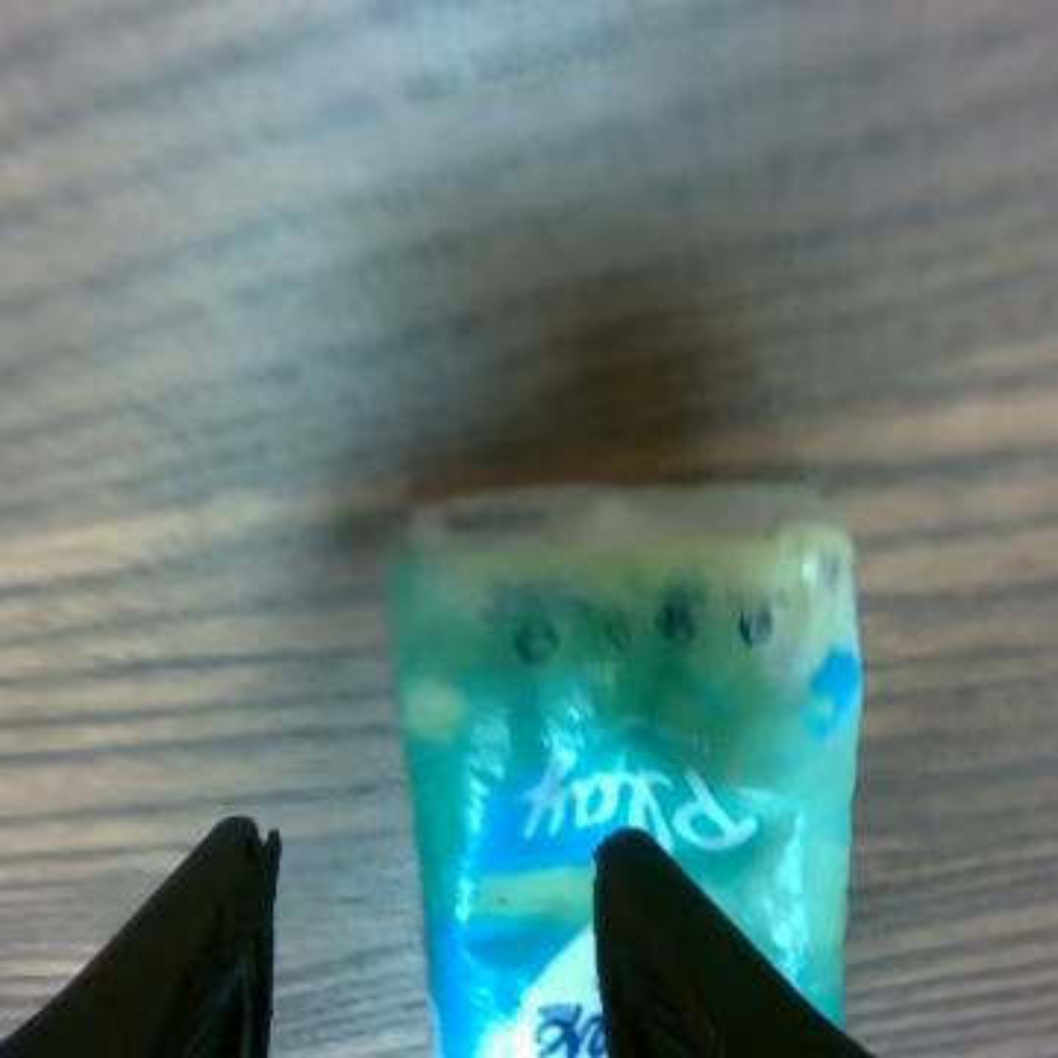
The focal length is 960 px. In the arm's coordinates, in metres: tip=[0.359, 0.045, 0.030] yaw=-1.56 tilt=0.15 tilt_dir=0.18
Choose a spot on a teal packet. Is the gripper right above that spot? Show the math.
Teal packet: pixel (624, 618)
Spot straight below the gripper: (461, 836)
Offset right in the image ≈ 0.016 m
Offset up in the image ≈ 0.024 m
Image right, in the arm's axes = (cos(yaw), sin(yaw)) = (cos(-1.56), sin(-1.56)) = (0.011, -1.000)
Image up, in the arm's axes = (-sin(yaw), cos(yaw)) = (1.000, 0.011)
Move = offset right * image right + offset up * image up = 0.016 * (0.011, -1.000) + 0.024 * (1.000, 0.011) = (0.024, -0.016) m
New position = tip + move = (0.359, 0.045) + (0.024, -0.016) = (0.383, 0.029) m
Distance to move = sqrt(0.024^2 + (-0.016)^2) = 0.029 m
Lined up (within 0.02 m)? 0.029 >= 0.02, so no
